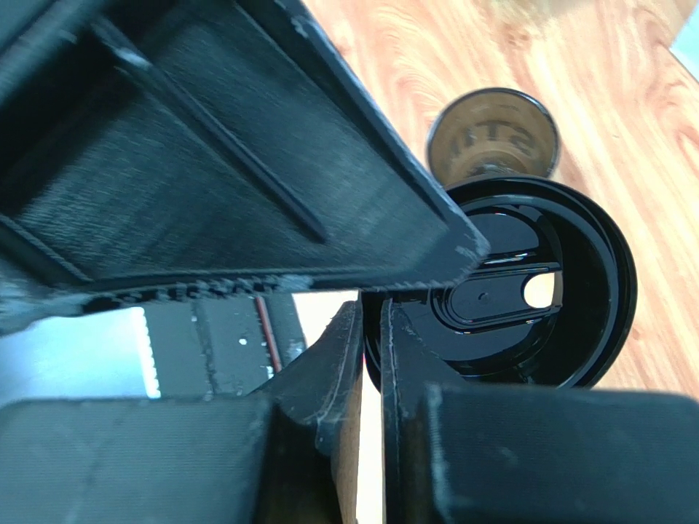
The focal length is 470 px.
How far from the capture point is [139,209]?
8.1 cm

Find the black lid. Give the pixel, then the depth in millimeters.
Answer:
(566,328), 155 millimeters

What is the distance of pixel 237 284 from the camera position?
8.5cm

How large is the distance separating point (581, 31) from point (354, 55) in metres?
0.210

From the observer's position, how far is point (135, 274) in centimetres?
8.3

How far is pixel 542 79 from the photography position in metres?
0.408

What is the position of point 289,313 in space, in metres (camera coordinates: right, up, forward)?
(-0.056, -0.048, 0.444)

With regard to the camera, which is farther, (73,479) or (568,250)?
(568,250)

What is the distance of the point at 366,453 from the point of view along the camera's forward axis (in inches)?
15.60

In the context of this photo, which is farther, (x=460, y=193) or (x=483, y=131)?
(x=483, y=131)

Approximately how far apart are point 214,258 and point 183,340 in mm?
404

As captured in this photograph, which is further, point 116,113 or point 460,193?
point 460,193

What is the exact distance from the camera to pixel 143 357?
0.469 m

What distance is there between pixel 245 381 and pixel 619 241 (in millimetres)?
366

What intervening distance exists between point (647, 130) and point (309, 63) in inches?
15.64

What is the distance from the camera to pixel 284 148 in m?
0.085

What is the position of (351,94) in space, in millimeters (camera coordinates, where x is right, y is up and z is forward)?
(0, 29, 81)

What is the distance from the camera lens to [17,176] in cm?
7.6
